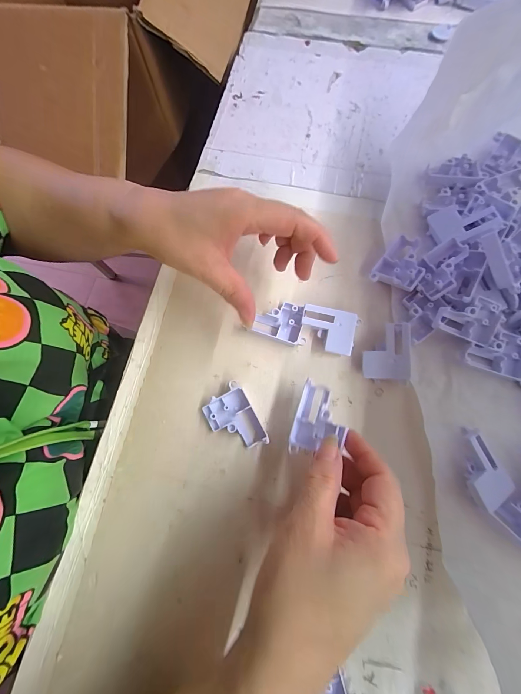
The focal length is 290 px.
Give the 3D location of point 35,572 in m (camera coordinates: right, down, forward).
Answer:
(-0.139, 0.140, 0.179)

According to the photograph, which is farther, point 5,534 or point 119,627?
point 119,627

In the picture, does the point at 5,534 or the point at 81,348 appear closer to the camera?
the point at 5,534

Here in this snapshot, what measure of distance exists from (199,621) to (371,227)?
340mm

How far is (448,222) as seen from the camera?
0.256m

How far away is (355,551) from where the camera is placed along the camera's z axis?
13.8cm

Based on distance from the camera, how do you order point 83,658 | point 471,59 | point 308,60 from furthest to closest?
1. point 308,60
2. point 471,59
3. point 83,658

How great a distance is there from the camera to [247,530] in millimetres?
214

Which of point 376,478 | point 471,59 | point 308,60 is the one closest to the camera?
point 376,478

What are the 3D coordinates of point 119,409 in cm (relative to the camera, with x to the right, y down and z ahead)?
(-11.6, 5.2, 23.8)

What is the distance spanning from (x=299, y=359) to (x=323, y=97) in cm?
29.6

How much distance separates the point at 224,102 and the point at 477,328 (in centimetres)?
34.6

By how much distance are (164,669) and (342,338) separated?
0.252 meters

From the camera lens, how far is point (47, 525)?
0.188m

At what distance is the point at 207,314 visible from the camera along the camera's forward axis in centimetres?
25.8

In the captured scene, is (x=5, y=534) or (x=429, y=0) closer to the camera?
(x=5, y=534)

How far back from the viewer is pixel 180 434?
23.0 centimetres

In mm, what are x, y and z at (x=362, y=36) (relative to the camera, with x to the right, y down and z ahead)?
(120, -364, 339)

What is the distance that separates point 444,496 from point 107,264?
46.72 inches

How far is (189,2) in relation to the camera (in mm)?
347

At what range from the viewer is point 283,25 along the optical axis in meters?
0.345

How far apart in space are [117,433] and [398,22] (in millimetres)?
543

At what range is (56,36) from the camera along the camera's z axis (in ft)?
0.984
